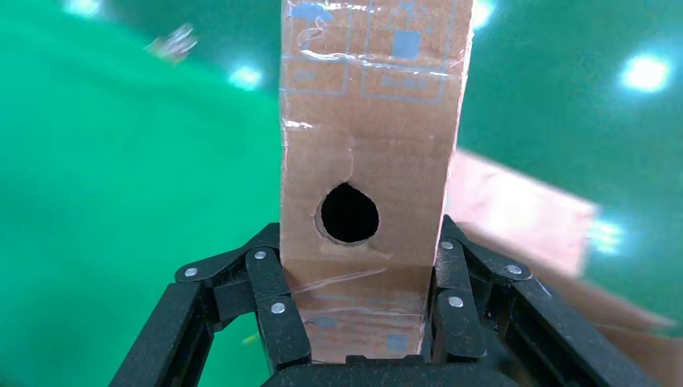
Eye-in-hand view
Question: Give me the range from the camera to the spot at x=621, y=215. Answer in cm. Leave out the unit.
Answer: 51.5

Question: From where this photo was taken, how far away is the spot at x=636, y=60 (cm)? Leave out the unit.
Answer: 54.4

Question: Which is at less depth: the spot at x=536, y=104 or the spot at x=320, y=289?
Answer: spot at x=320, y=289

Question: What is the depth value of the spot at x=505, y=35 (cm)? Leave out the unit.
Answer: 55.5

